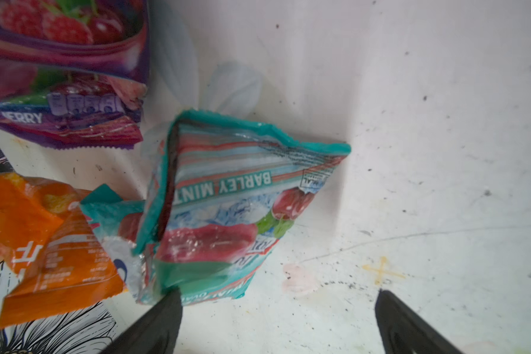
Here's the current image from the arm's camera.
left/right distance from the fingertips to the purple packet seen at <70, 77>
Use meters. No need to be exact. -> Best guess: 0.11 meters to the left.
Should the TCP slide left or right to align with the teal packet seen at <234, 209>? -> Should be left.
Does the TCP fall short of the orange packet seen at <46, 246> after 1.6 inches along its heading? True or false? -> false
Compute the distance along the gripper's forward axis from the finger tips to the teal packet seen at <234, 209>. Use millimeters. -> 9 millimeters forward.
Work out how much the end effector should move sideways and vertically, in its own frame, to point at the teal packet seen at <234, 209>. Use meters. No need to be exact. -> Move the gripper 0.02 meters to the left and 0.04 meters up.
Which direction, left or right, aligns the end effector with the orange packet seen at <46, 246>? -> It's left for the orange packet seen at <46, 246>.
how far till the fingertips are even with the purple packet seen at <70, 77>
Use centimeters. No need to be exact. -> About 6 centimeters.
